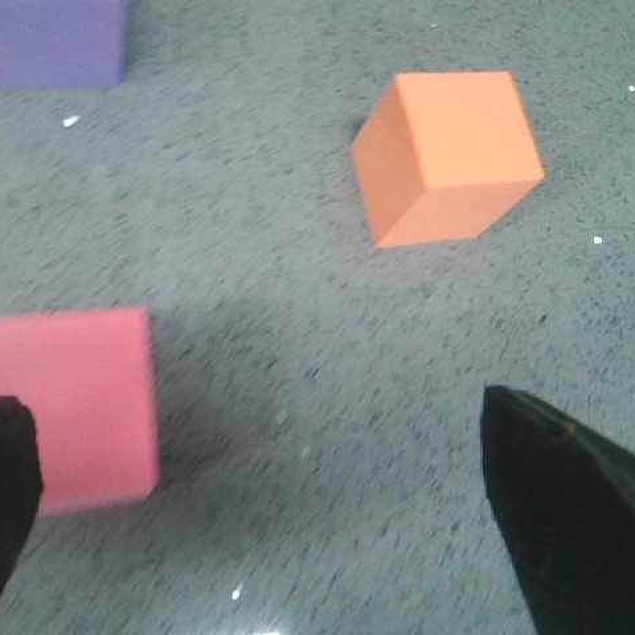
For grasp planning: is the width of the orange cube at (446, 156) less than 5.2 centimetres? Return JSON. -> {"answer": false}
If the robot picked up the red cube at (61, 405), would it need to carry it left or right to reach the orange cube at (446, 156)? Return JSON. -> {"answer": "right"}
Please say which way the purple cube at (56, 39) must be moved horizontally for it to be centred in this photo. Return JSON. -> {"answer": "right"}
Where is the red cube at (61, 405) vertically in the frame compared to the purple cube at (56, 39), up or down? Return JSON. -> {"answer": "down"}
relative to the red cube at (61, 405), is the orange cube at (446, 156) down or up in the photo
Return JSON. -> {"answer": "up"}
